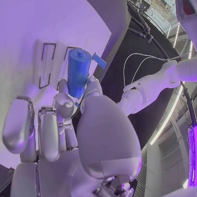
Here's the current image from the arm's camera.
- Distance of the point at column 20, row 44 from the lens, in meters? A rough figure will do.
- 0.05 m
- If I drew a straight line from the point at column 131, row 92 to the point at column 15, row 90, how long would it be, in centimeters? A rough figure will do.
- 38 cm
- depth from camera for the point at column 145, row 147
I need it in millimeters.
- 1651 mm
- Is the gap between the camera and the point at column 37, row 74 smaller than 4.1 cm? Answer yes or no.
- no
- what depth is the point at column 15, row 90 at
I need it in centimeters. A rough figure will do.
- 6 cm
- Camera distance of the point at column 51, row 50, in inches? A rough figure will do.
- 3 in
